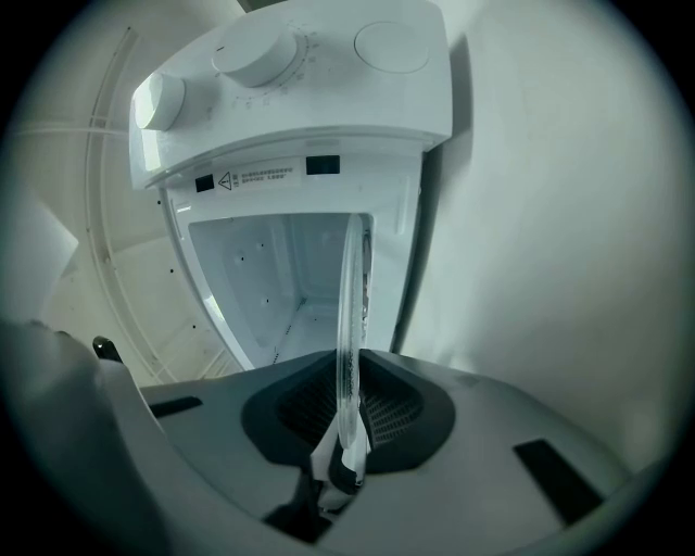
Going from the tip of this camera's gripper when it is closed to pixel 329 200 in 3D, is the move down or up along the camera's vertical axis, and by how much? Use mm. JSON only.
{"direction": "up", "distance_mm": 102}

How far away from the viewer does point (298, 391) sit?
0.213ft

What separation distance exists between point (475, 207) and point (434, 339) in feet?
0.305

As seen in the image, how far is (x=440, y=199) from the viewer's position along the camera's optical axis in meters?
0.105

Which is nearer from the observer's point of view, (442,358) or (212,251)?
(442,358)

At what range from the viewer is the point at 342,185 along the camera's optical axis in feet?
0.320

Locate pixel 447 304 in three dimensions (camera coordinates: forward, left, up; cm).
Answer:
(9.7, -6.5, -2.0)

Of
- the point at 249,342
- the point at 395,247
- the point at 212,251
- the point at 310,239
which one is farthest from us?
the point at 310,239

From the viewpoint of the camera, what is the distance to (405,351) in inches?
6.73

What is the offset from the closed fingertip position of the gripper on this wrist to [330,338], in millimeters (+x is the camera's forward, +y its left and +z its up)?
(265, 37, -100)

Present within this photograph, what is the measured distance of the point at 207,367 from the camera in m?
1.939

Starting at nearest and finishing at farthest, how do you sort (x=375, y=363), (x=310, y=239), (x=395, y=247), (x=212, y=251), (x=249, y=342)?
(x=375, y=363)
(x=395, y=247)
(x=212, y=251)
(x=249, y=342)
(x=310, y=239)

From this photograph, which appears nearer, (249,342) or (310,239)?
(249,342)

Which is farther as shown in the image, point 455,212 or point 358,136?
point 455,212

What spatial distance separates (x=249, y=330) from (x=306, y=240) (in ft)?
0.798

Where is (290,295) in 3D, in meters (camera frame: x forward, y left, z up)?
(0.414, 0.154, -0.058)

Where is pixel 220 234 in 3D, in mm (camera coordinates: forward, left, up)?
(161, 151, 47)

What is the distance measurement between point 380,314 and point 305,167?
0.131 metres

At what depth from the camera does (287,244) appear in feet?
1.209

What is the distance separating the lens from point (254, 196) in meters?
0.103

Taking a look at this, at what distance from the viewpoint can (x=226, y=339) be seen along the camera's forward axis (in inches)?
7.50

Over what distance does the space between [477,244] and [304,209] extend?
10.6cm

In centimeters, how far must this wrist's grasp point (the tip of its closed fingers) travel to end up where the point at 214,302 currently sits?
15.9

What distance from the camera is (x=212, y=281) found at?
0.150 metres

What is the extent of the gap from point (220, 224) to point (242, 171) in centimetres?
10.0

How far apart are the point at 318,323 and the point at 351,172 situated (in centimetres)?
38.3

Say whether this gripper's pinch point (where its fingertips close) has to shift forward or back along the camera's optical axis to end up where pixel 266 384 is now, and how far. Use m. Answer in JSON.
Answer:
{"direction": "back", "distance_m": 0.047}
